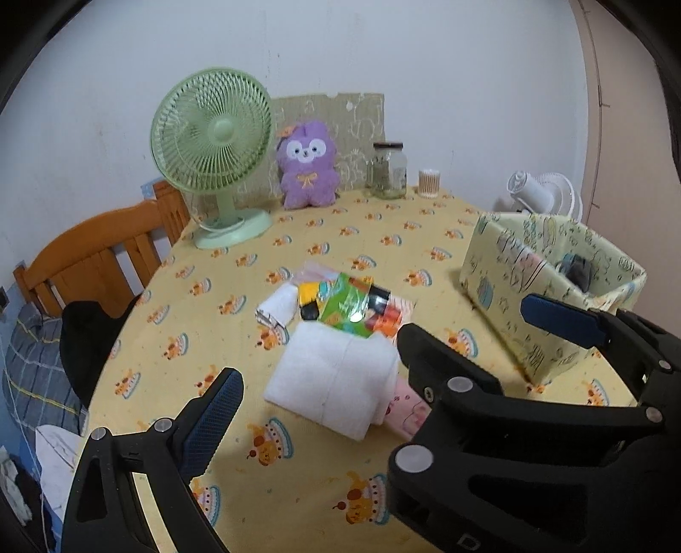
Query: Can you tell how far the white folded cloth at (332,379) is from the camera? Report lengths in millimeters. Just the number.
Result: 178
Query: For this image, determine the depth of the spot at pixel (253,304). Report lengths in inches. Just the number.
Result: 12.0
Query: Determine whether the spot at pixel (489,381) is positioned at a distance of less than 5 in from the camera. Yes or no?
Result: Yes.
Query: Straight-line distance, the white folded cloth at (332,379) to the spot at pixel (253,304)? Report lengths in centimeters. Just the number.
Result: 17.0
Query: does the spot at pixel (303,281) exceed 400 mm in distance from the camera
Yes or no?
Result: No.
